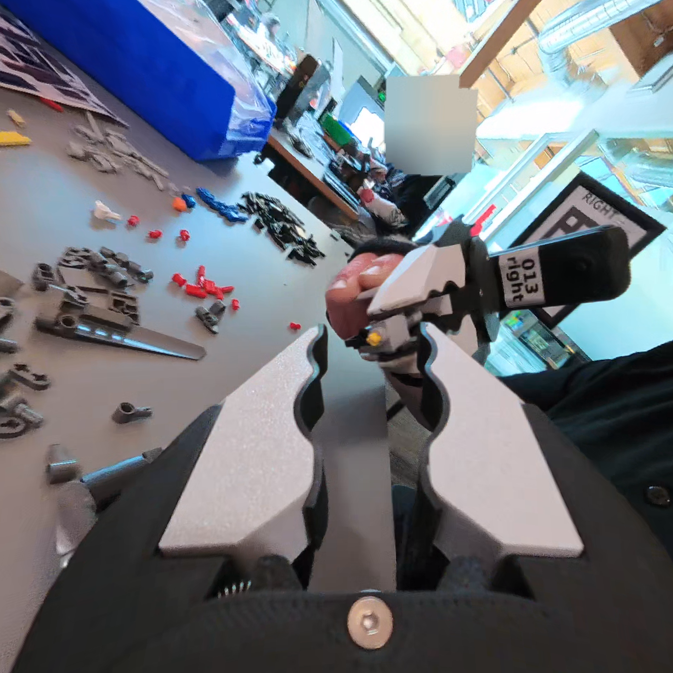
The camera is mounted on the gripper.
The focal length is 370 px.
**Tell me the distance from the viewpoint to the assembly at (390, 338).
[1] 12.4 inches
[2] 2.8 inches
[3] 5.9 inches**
3

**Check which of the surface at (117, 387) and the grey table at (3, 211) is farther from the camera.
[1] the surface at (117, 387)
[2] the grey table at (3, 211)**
2

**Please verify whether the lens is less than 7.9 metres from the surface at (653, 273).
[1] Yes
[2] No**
1

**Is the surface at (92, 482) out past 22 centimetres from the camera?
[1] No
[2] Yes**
1

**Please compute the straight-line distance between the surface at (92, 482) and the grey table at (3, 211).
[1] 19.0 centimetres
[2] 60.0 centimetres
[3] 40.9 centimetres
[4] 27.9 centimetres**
1

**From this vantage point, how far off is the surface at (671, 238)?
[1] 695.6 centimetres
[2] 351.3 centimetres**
2

